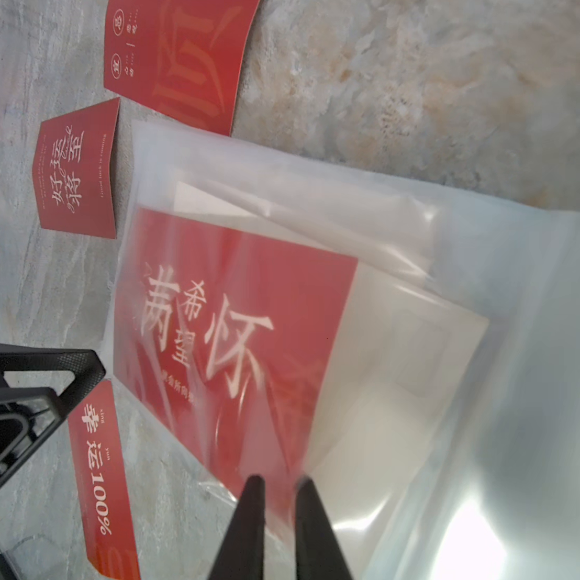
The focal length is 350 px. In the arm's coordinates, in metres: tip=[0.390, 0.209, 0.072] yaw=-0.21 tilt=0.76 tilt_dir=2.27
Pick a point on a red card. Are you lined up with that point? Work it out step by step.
Red card: at (75, 135)
Spot straight below the gripper: (378, 424)
Error right in the image ~ -0.251 m
Error up in the image ~ 0.163 m
Image right, in the arm's axes = (cos(yaw), sin(yaw)) = (cos(-0.21), sin(-0.21)) = (0.978, -0.208)
Image up, in the arm's axes = (-sin(yaw), cos(yaw)) = (0.208, 0.978)
Move = error right * image right + error up * image up = -0.251 * (0.978, -0.208) + 0.163 * (0.208, 0.978) = (-0.212, 0.212) m
Target = tip + move = (0.390, 0.209) + (-0.212, 0.212) = (0.178, 0.421) m
Distance to move = sqrt((-0.212)**2 + 0.212**2) = 0.300 m
Lined up (within 0.02 m)? 0.300 >= 0.02, so no
